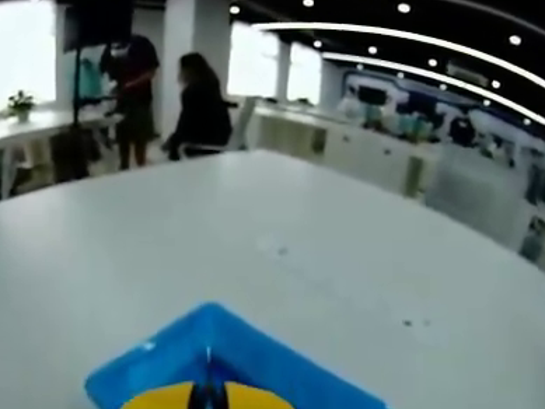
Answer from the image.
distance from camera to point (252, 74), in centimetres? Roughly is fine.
511 cm
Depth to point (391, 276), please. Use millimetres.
418 mm
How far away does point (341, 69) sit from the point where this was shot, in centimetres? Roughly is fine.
578 cm
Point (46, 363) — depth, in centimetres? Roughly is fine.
17 cm
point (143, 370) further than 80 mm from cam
Yes
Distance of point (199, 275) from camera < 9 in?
No
